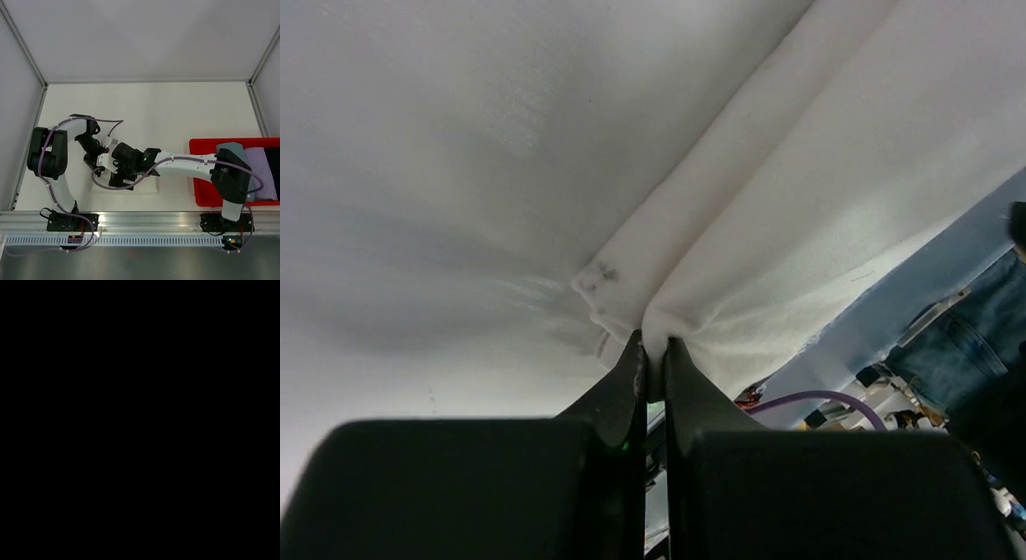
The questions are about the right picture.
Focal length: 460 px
Q1. Work out how far the gripper fingertips are from the t-shirt at (804, 210). Answer in m. Answer in JSON.
A1. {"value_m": 0.061}

